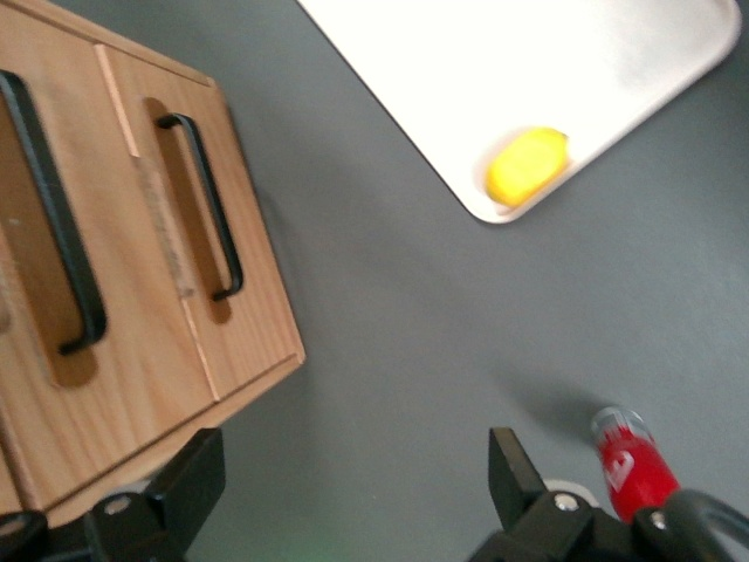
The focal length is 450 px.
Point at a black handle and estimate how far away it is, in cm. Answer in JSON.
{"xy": [25, 117], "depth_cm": 25.2}
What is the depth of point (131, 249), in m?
0.34
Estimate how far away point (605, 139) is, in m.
0.41
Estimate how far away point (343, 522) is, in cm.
56.6
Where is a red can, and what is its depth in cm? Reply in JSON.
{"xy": [640, 480], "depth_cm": 34.6}
